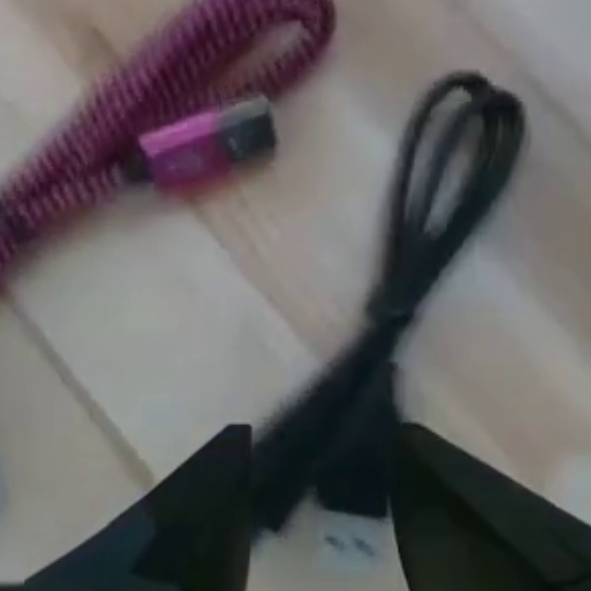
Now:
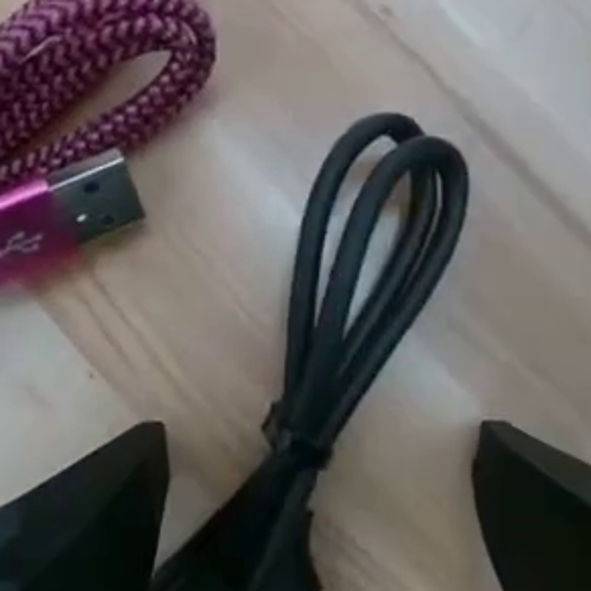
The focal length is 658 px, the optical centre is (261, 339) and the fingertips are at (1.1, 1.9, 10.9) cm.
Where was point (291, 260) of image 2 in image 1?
[386, 184]
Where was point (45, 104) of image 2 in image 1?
[212, 60]
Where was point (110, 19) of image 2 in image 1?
out of view
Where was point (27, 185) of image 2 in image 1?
[199, 117]
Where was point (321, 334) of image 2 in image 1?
[410, 232]
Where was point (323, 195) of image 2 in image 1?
[414, 129]
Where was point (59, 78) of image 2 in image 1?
[224, 41]
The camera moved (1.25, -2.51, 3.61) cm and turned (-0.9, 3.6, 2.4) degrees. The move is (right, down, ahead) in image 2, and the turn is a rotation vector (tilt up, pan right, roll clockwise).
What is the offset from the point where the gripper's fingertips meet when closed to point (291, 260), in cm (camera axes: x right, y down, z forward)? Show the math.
In image 1: (386, 184)
Lens distortion: small
Corrected for the turn = (386, 184) rotated by (0.9, -3.6, -2.4) degrees = (337, 170)
Parallax in y = 170 − 260 = -90 px
Pixels from centre = 170 − 339 = -169 px
Depth = (focal length × move down − pixels from centre × move ahead) ÷ parallax = (658 × (-2.51) − (-169) × 3.61) ÷ (-90) = (-1651.58 − (-610.09)) ÷ (-90) = -1041.49 ÷ (-90) = 11.6 cm
Right of the camera = (x − centre x) × depth ÷ focal length = (291 − 261) × 11.6 ÷ 658 = 0.5 cm
Down from the camera = (y − centre y) × depth ÷ focal length = (260 − 339) × 11.6 ÷ 658 = -1.4 cm
Offset = (right, down, depth) − fingertips = (0.5, -1.4, 11.6) − (1.1, 1.9, 10.9) = (-0.6, -3.3, 0.7) cm
If I closed now, would that point be between the fingertips? no
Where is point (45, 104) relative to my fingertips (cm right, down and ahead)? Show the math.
In image 1: (212, 60)
Lens distortion: small
Corrected for the turn = (212, 60) rotated by (0.9, -3.6, -2.4) degrees = (158, 49)
Parallax in x = 158 − 45 = 113 px
Pixels from centre = 158 − 261 = -103 px
Depth = (focal length × move right − pixels from centre × move ahead) ÷ parallax = (658 × 1.25 − (-103) × 3.61) ÷ 113 = (822.5 − (-371.83)) ÷ 113 = 1194.33 ÷ 113 = 10.6 cm
Right of the camera = (x − centre x) × depth ÷ focal length = (45 − 261) × 10.6 ÷ 658 = -3.5 cm
Down from the camera = (y − centre y) × depth ÷ focal length = (104 − 339) × 10.6 ÷ 658 = -3.8 cm
Offset = (right, down, depth) − fingertips = (-3.5, -3.8, 10.6) − (1.1, 1.9, 10.9) = (-4.6, -5.7, -0.3) cm
If I closed now, would that point be between the fingertips? no
